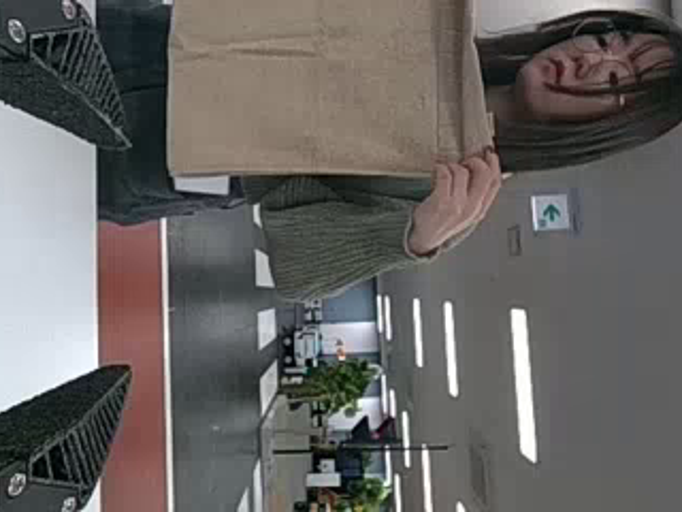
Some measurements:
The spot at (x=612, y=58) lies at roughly 64.2 centimetres from the camera.
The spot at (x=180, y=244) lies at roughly 339.2 centimetres from the camera.
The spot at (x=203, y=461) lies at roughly 366.4 centimetres from the camera.
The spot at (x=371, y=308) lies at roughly 1230.2 centimetres from the camera.
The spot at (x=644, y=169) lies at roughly 243.0 centimetres from the camera.
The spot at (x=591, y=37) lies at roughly 65.4 centimetres from the camera.
